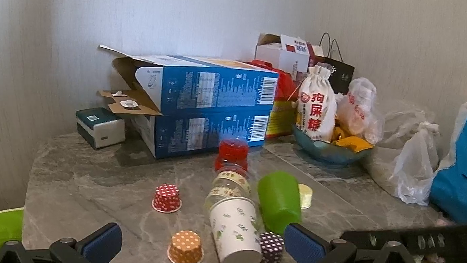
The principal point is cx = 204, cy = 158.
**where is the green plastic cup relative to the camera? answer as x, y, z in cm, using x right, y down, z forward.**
(11.5, 5.1, 36.8)

